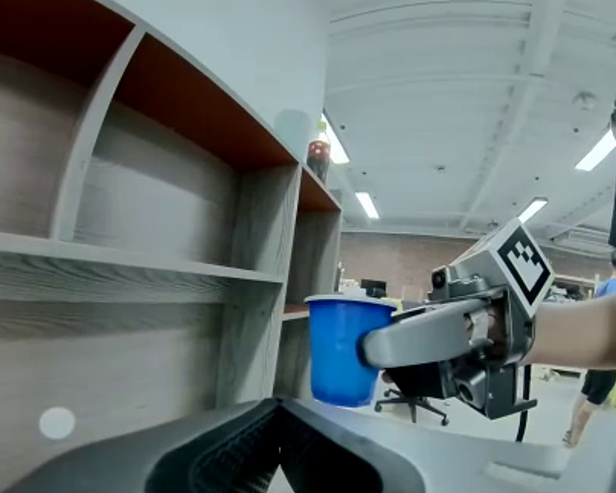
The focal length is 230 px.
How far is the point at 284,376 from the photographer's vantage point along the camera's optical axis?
59.5 centimetres

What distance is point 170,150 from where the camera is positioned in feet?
1.026

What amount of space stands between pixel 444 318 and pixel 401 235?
195.26 inches

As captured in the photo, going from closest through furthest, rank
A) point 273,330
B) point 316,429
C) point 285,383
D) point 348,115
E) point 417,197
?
1. point 316,429
2. point 273,330
3. point 285,383
4. point 348,115
5. point 417,197

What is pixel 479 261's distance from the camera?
0.565 ft

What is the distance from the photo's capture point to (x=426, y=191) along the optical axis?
384.0 cm

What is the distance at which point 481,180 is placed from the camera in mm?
3096

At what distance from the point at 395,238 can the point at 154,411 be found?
4.969 metres

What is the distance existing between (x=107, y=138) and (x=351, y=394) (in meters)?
0.386

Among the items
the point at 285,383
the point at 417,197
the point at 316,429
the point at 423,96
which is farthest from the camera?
the point at 417,197

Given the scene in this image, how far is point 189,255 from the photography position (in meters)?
0.353

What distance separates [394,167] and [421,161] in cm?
41.0

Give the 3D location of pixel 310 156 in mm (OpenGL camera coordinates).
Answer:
(9, 243, -619)

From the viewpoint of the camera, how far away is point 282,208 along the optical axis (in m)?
0.405

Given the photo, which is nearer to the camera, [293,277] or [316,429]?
[316,429]

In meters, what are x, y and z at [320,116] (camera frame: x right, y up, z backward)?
(0.055, 0.486, -0.836)

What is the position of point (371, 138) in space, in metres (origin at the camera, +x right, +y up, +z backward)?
(0.792, 1.352, -2.809)

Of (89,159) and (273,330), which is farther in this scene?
(273,330)

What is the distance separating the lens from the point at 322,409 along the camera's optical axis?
87 mm

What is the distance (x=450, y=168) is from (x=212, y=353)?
12.107 feet

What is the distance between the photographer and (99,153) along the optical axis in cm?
21.8

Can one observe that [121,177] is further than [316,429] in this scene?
Yes

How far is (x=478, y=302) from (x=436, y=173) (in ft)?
12.250
